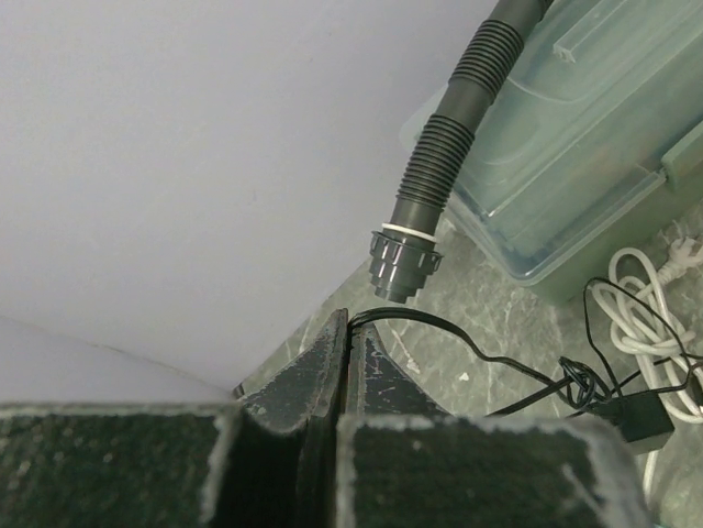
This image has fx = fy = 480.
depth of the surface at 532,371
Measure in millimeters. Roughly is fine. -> 533
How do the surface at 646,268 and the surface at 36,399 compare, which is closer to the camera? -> surface at 646,268
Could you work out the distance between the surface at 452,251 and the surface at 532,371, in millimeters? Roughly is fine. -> 210
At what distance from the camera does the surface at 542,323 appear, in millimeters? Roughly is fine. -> 547
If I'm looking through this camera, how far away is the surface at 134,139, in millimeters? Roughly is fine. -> 545
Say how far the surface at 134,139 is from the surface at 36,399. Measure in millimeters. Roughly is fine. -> 316
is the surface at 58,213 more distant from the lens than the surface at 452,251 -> nope
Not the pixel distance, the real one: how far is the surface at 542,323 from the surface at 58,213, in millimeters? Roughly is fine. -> 578
